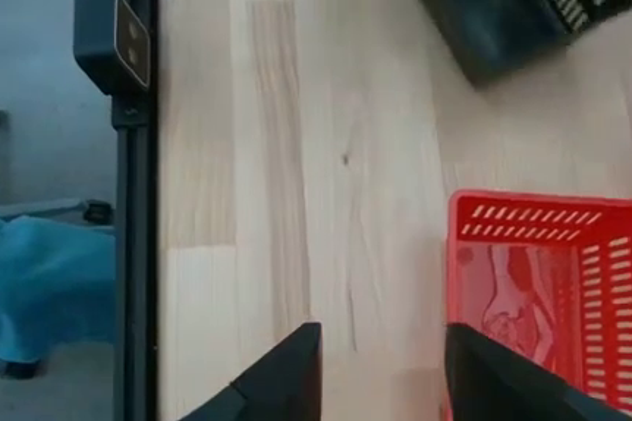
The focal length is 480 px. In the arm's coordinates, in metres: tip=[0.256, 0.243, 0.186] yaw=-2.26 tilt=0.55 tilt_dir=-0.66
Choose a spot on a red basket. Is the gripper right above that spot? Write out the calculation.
Red basket: at (546, 316)
Spot straight below the gripper: (366, 352)
Offset right in the image ≈ 0.118 m
Offset up in the image ≈ 0.023 m
Image right, in the arm's axes = (cos(yaw), sin(yaw)) = (cos(-2.26), sin(-2.26)) = (-0.636, -0.772)
Image up, in the arm's axes = (-sin(yaw), cos(yaw)) = (0.772, -0.636)
Move = offset right · image right + offset up · image up = 0.118 · (-0.636, -0.772) + 0.023 · (0.772, -0.636) = (-0.057, -0.106) m
New position = tip + move = (0.256, 0.243) + (-0.057, -0.106) = (0.199, 0.137) m
Distance to move = √((-0.057)² + (-0.106)²) = 0.120 m
Lined up (within 0.02 m)? 0.120 ≥ 0.02, so no
